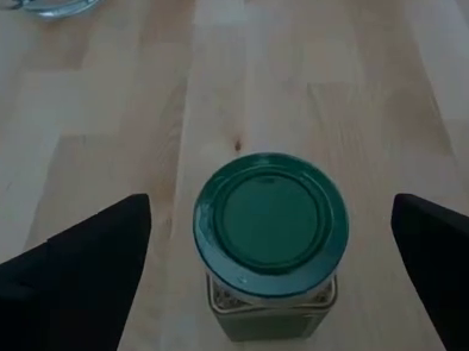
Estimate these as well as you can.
The estimated depth of the green-lidded jar near (x=269, y=225) from the camera is 10.8 cm.
The alignment correction needed for the green-lidded jar near (x=269, y=225) in the gripper frame is 0.1 cm to the left and 0.3 cm down.
